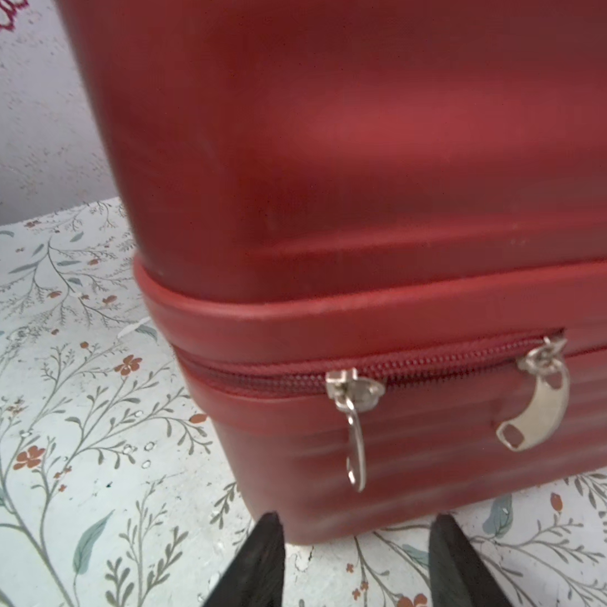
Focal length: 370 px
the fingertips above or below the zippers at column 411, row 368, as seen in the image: below
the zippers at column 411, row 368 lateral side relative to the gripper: right
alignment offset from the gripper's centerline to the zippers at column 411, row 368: right: 1 centimeter, up: 4 centimeters
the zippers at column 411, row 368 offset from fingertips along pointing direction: 2 centimeters
